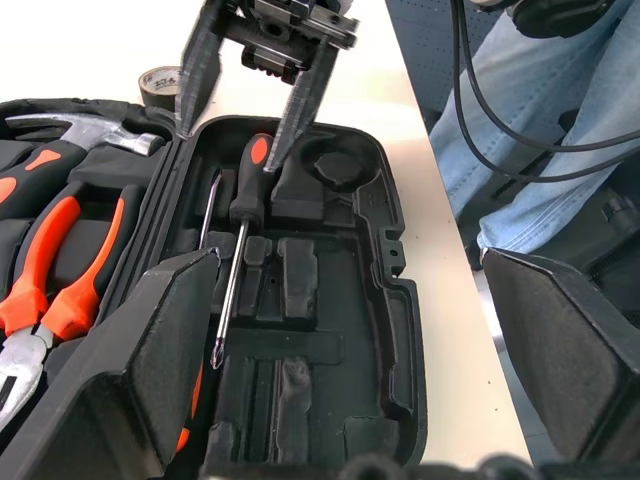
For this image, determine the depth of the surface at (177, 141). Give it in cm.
27.2 cm.

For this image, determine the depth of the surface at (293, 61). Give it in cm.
21.5 cm.

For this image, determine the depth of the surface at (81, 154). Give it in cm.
25.9 cm.

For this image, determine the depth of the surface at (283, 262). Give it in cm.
22.1 cm.

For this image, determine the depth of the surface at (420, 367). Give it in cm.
18.5 cm.

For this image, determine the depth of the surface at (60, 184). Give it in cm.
24.4 cm.

